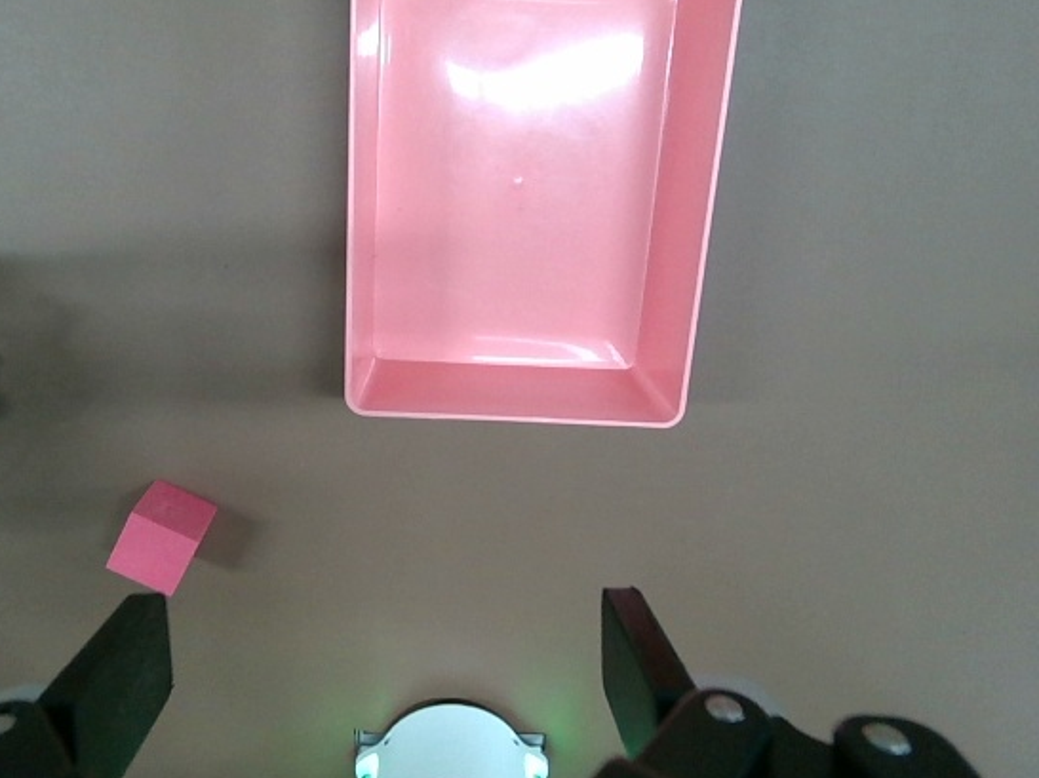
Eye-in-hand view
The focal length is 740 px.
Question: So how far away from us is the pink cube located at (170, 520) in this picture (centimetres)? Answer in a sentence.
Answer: The pink cube located at (170, 520) lies at roughly 62 centimetres from the camera.

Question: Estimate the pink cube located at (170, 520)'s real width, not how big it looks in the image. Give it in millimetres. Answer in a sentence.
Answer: The pink cube located at (170, 520) is approximately 62 millimetres in width.

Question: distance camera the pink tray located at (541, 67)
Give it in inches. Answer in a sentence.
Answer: The pink tray located at (541, 67) sits 22 inches from the camera.

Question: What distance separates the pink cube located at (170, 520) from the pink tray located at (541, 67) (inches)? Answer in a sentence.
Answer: The direct distance between the pink cube located at (170, 520) and the pink tray located at (541, 67) works out to 19 inches.

